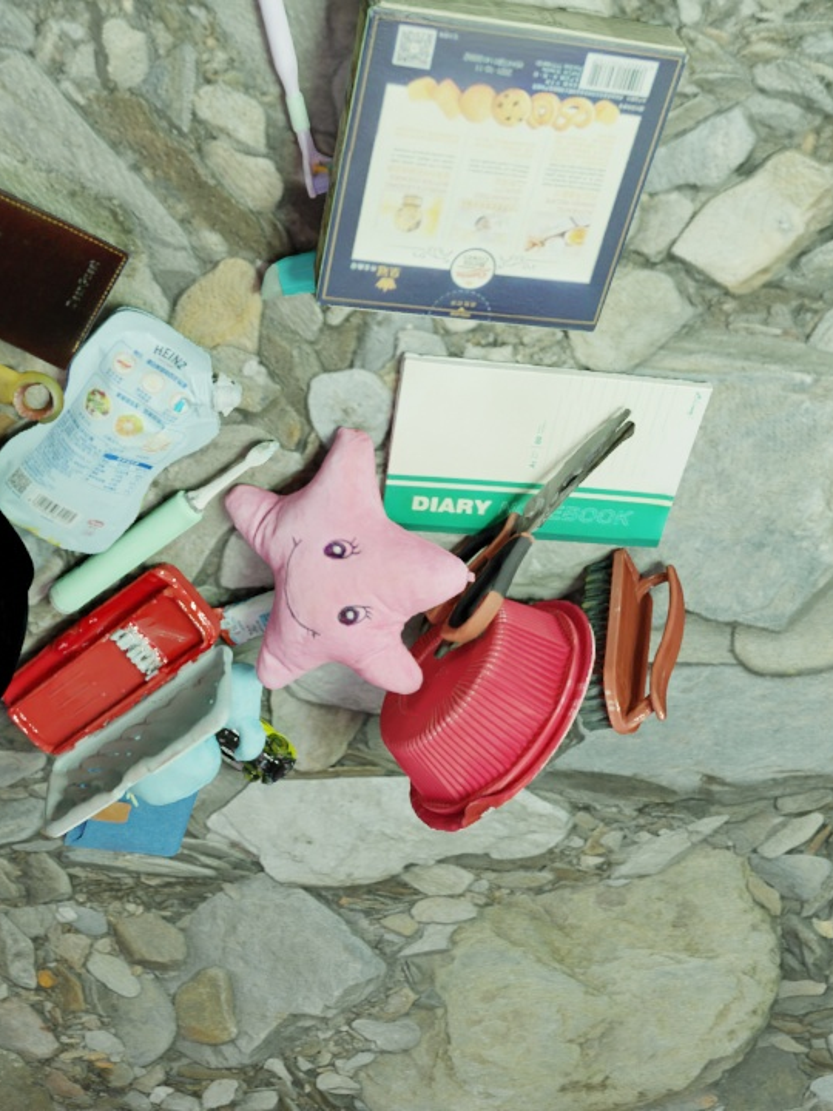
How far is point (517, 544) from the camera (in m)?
0.972
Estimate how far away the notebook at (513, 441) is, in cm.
99.1
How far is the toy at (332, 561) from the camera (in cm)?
99.7
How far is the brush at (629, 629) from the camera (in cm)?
101.9
